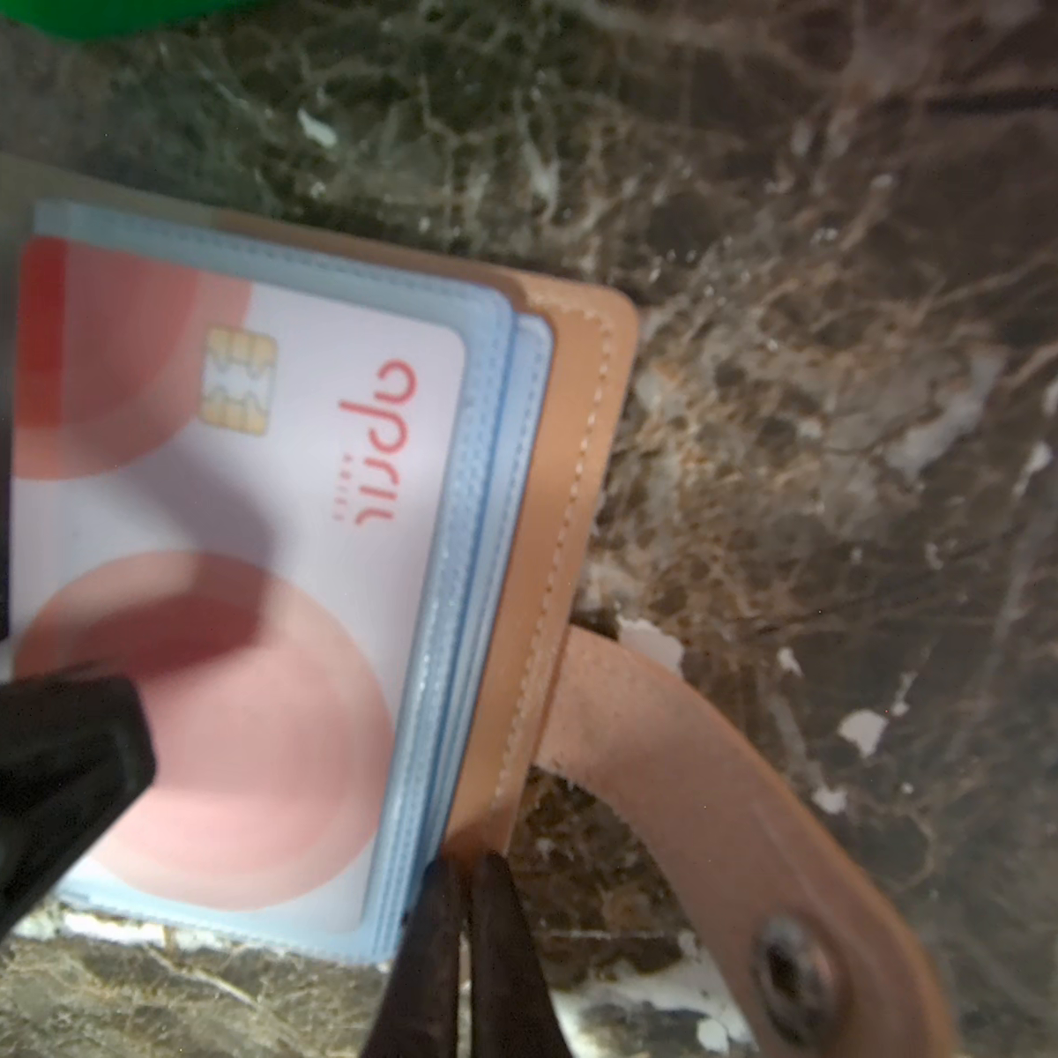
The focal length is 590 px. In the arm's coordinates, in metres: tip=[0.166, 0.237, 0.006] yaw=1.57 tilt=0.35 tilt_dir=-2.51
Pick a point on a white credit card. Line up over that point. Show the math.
White credit card: pixel (261, 514)
Where the gripper would land: (462, 883)
Error right in the image ≈ -0.024 m
Error up in the image ≈ 0.056 m
Image right, in the arm's axes = (cos(yaw), sin(yaw)) = (cos(1.57), sin(1.57)) = (0.001, 1.000)
Image up, in the arm's axes = (-sin(yaw), cos(yaw)) = (-1.000, 0.001)
Move = error right × image right + error up × image up = -0.024 × (0.001, 1.000) + 0.056 × (-1.000, 0.001) = (-0.056, -0.024) m
Goal = tip + move = (0.166, 0.237) + (-0.056, -0.024) = (0.110, 0.213) m
Length of the move = √((-0.056)² + (-0.024)²) = 0.061 m
Lined up to begin with (within 0.02 m)? 0.061 ≥ 0.02, so no
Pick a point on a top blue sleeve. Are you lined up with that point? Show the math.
Top blue sleeve: pixel (474, 550)
Where the gripper would land: (462, 883)
Error right in the image ≈ 0.003 m
Error up in the image ≈ 0.052 m
Image right, in the arm's axes = (cos(yaw), sin(yaw)) = (cos(1.57), sin(1.57)) = (0.001, 1.000)
Image up, in the arm's axes = (-sin(yaw), cos(yaw)) = (-1.000, 0.001)
Move = error right × image right + error up × image up = 0.003 × (0.001, 1.000) + 0.052 × (-1.000, 0.001) = (-0.052, 0.003) m
Goal = tip + move = (0.166, 0.237) + (-0.052, 0.003) = (0.114, 0.240) m
Length of the move = √((-0.052)² + 0.003²) = 0.052 m
Lined up (within 0.02 m)? 0.052 ≥ 0.02, so no
